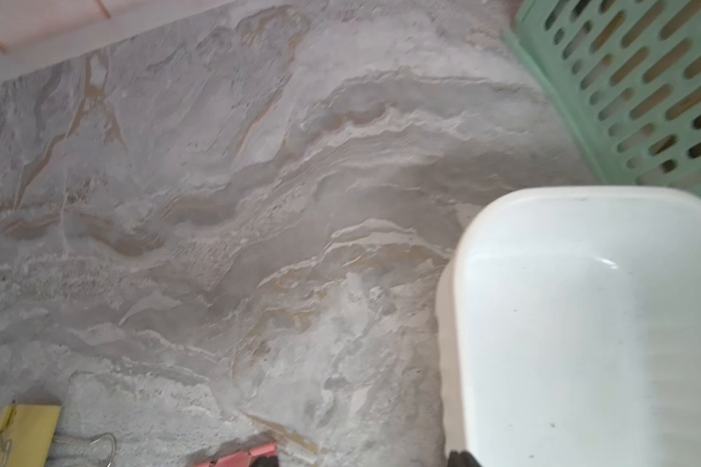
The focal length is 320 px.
Input: The yellow clip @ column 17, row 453 should sit in the middle of the final image. Adding canvas is not allowed, only trimming: which side, right or left?
Output: right
Input: Answer false or true: in the wrist camera view, the gripper is to the right of the yellow clip.
Output: true
